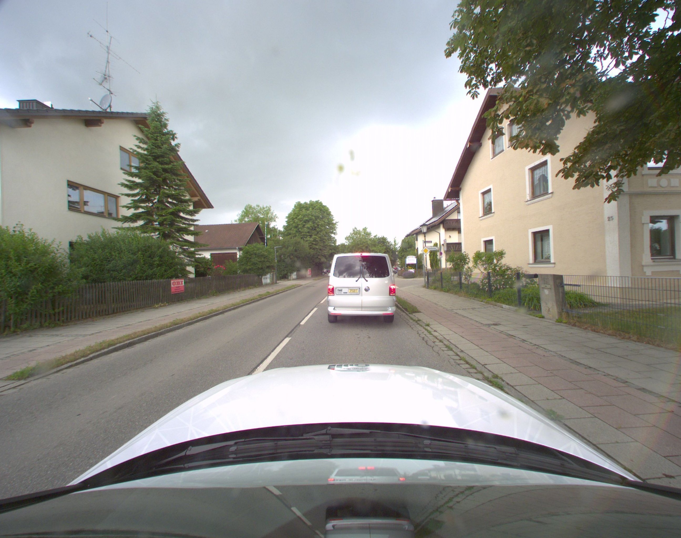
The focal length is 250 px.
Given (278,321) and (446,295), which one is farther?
(446,295)

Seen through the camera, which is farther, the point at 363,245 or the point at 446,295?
the point at 363,245

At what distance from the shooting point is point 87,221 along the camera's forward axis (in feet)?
39.5

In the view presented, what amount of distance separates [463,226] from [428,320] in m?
12.1

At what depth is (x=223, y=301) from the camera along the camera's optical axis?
12.0 m

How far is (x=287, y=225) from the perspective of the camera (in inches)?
1863

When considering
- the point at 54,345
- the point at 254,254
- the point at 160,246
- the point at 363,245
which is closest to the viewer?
the point at 54,345

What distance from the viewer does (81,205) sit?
1182 cm

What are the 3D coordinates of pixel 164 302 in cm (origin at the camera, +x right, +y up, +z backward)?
(-752, -143, -1060)

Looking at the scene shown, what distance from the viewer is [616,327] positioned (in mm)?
4871

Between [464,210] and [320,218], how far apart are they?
33.6 metres

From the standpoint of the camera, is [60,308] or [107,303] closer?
[60,308]

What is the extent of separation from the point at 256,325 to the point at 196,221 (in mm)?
9803

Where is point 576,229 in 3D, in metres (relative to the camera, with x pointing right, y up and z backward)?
(8.39, 1.35, -9.24)

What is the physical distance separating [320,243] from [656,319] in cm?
4196

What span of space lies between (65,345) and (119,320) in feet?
8.68

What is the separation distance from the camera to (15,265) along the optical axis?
18.9 feet

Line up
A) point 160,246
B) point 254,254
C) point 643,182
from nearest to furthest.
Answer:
point 643,182, point 160,246, point 254,254

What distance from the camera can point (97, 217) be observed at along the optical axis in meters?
12.5

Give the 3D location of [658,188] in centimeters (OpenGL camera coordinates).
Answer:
(980, 245, -797)

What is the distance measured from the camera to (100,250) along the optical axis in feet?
33.0

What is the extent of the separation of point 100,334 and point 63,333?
0.87m

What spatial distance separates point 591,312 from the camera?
6.63 metres
